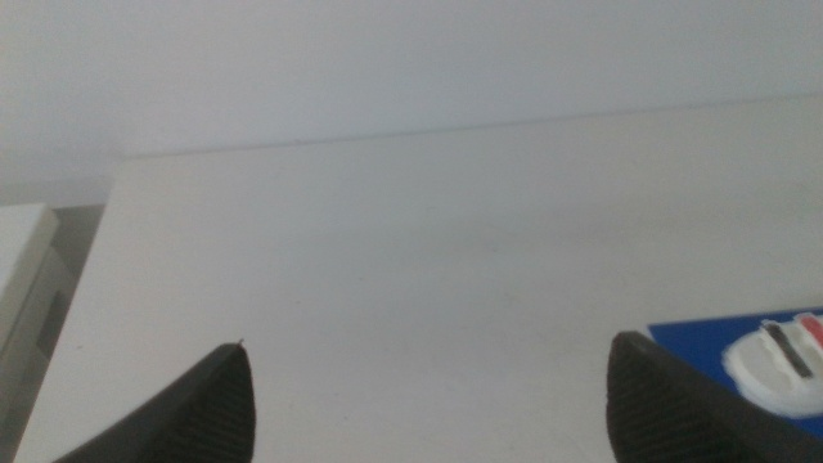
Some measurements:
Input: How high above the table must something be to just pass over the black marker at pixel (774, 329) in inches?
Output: About 1.3 in.
